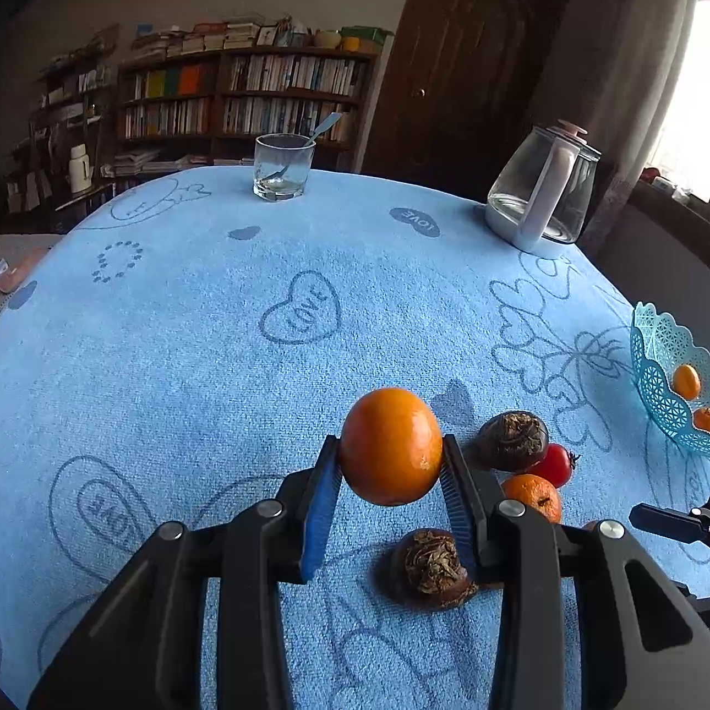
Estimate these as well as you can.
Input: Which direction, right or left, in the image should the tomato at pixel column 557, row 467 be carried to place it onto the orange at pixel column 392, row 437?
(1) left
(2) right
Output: 1
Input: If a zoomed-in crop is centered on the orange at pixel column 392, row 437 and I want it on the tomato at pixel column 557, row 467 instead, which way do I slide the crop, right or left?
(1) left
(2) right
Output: 2
